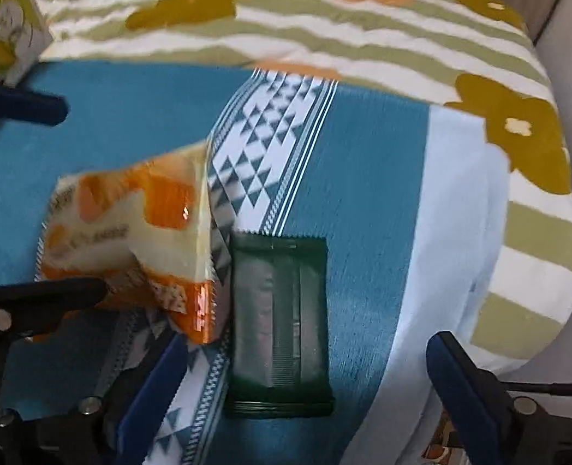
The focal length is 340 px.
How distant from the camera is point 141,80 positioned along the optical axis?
0.247 meters

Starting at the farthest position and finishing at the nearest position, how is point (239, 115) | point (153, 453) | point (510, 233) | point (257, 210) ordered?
1. point (510, 233)
2. point (239, 115)
3. point (257, 210)
4. point (153, 453)

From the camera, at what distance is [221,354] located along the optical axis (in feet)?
0.527

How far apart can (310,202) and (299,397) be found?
0.356 feet

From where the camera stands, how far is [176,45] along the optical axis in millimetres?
538

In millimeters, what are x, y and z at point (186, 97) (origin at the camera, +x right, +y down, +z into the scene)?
(-77, -104, 236)

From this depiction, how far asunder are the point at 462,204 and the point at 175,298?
0.164m

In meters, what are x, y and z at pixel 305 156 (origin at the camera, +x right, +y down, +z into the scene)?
(0.012, -0.048, 0.211)

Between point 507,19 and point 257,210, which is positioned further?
point 507,19

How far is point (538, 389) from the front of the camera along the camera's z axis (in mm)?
346

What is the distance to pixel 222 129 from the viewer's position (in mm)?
221

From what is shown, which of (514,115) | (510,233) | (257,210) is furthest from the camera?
(514,115)

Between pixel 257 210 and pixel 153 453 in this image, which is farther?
pixel 257 210

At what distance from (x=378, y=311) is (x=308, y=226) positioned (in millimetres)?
61

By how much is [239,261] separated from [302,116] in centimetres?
11.6

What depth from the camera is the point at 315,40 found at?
1.816ft

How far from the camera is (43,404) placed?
0.144 m

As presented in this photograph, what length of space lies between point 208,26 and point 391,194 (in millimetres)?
576

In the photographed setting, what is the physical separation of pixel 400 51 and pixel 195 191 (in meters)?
0.567

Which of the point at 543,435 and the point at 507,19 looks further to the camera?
the point at 507,19

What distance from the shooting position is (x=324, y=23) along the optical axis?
0.579 metres

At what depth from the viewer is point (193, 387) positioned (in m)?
0.153

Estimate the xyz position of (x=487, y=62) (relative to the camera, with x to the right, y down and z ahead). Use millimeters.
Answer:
(402, -354, 531)
